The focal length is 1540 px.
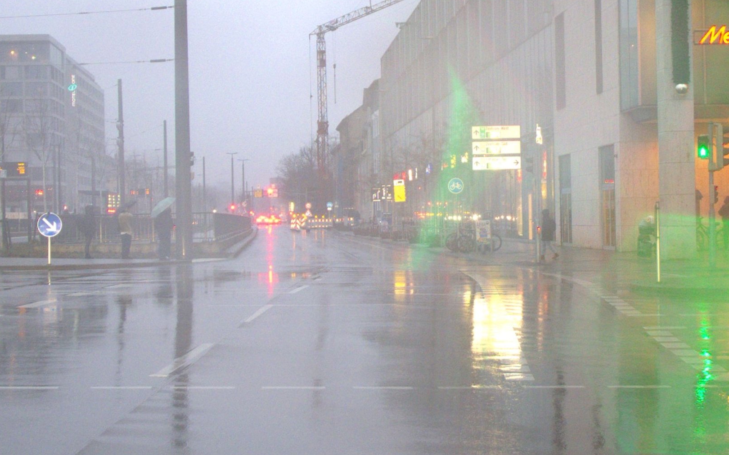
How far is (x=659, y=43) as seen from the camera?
55.3m

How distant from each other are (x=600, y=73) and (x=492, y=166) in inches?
201

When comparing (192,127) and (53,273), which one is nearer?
(53,273)

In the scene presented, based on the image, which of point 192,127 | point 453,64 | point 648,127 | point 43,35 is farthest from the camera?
point 453,64

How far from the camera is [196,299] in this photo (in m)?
45.2

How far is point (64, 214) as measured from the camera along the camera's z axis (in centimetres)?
3890

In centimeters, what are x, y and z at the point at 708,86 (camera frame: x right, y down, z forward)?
(994, -407, 4451)

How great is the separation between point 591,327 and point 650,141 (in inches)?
335

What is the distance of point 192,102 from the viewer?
45.3 metres

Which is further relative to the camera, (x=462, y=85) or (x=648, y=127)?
(x=462, y=85)

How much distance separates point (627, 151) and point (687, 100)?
6.58 metres

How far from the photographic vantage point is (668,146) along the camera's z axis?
165 ft

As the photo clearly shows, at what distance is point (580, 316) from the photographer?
5598 cm

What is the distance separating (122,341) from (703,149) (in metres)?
17.6

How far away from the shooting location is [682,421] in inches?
1753

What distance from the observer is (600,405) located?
55.6 metres

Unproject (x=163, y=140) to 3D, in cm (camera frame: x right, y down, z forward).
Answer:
(-513, -221, 3927)

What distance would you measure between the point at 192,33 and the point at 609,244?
17.7 meters

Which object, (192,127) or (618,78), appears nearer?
(192,127)

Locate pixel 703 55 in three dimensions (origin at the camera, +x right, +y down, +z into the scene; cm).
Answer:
(977, -491, 4440)

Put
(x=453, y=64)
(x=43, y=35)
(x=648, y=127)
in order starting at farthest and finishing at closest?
(x=453, y=64)
(x=648, y=127)
(x=43, y=35)

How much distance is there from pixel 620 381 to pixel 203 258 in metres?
19.2

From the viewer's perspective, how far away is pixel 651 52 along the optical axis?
157ft
